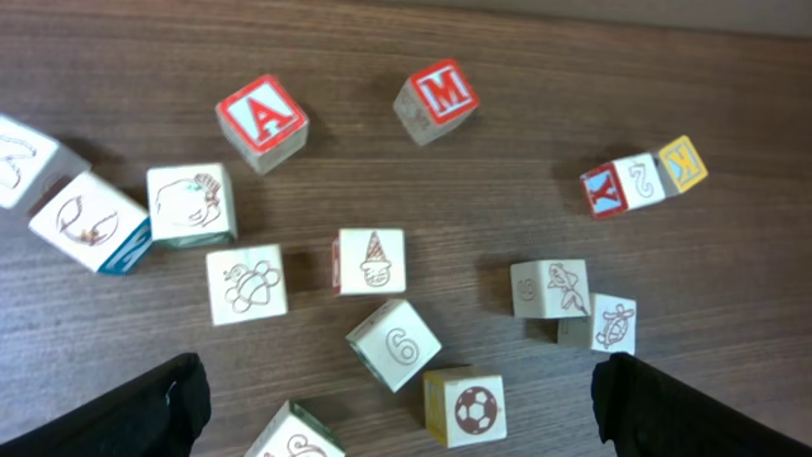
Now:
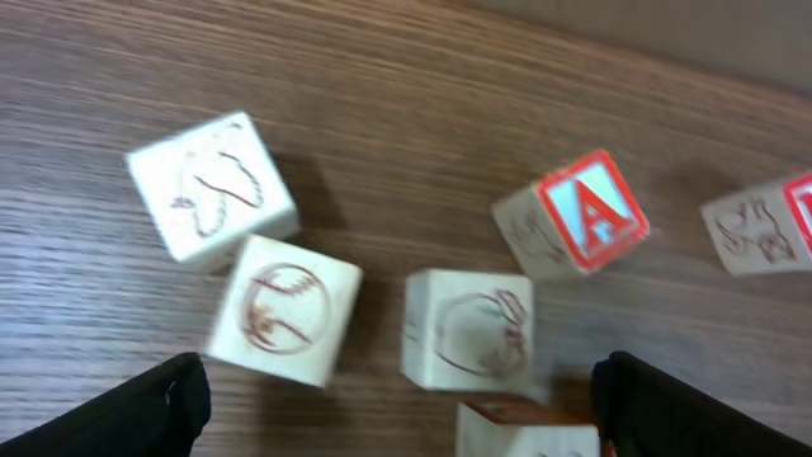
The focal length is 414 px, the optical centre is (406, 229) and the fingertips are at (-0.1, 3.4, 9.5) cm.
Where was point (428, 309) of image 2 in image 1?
[148, 194]
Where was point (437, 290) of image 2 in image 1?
[153, 182]
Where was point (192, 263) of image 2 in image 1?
out of view
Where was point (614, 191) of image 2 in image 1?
[278, 100]
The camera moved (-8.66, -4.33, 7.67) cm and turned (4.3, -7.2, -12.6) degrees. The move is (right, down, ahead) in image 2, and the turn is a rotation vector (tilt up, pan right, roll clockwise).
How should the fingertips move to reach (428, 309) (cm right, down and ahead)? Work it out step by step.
Match in image 1: (148, 194)
Lens distortion: small
Corrected for the turn = (148, 194) rotated by (-4.3, 7.2, 12.6) degrees = (226, 180)
Parallax in x = 226 - 428 = -202 px
Pixels from centre = 226 - 406 = -180 px
Depth = (focal length · move right - pixels from centre · move ahead) / parallax = (414 · (-8.66) - (-180) · 7.67) / (-202) = (-3585.24 - (-1380.6)) / (-202) = -2204.64 / (-202) = 10.9 cm
Right of the camera = (x - centre x) · depth / focal length = (428 - 406) · 10.9 / 414 = 0.6 cm
Down from the camera = (y - centre y) · depth / focal length = (309 - 229) · 10.9 / 414 = 2.1 cm
From the fingertips = (right, down, depth) - fingertips = (0.6, 2.1, 10.9) - (-0.1, 3.4, 9.5) = (0.7, -1.3, 1.4) cm
Would the fingertips close on that exact spot? no
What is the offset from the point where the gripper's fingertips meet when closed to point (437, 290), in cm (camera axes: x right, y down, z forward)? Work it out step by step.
Match in image 1: (153, 182)
Lens distortion: small
Corrected for the turn = (153, 182) rotated by (-4.3, 7.2, 12.6) degrees = (233, 170)
Parallax in x = 233 - 437 = -204 px
Pixels from centre = 233 - 406 = -173 px
Depth = (focal length · move right - pixels from centre · move ahead) / parallax = (414 · (-8.66) - (-173) · 7.67) / (-204) = (-3585.24 - (-1326.91)) / (-204) = -2258.33 / (-204) = 11.1 cm
Right of the camera = (x - centre x) · depth / focal length = (437 - 406) · 11.1 / 414 = 0.8 cm
Down from the camera = (y - centre y) · depth / focal length = (290 - 229) · 11.1 / 414 = 1.6 cm
From the fingertips = (right, down, depth) - fingertips = (0.8, 1.6, 11.1) - (-0.1, 3.4, 9.5) = (0.9, -1.8, 1.6) cm
Would the fingertips close on that exact spot? no
